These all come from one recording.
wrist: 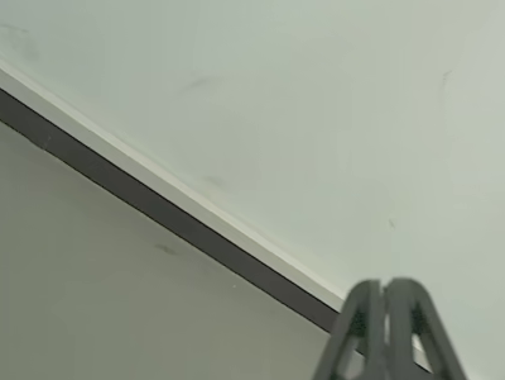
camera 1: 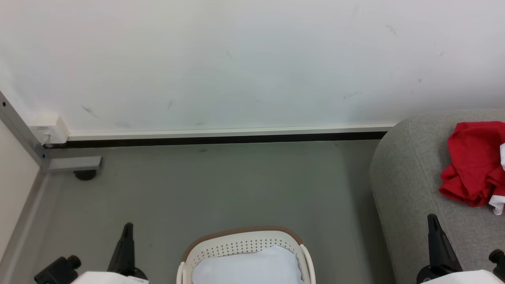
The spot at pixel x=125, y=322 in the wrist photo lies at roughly 692 millimetres from the camera.
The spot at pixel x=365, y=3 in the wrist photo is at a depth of 627 millimetres.
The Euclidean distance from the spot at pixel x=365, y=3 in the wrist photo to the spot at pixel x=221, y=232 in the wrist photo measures 329 millimetres.
